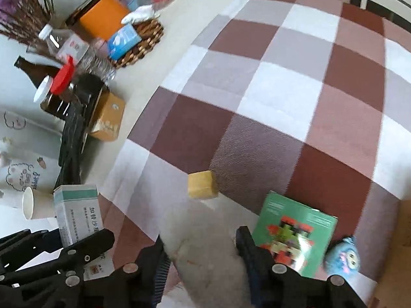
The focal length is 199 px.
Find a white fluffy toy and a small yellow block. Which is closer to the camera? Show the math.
White fluffy toy: at (208, 265), depth ≈ 8.9 cm
Small yellow block: at (202, 183), depth ≈ 23.2 cm
Compare the depths: 8.9 < 23.2
Closer: white fluffy toy
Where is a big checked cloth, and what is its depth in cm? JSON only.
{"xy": [289, 109], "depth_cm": 23.3}
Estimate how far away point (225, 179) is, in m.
0.24
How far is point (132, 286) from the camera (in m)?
0.07
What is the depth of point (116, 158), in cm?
33.0
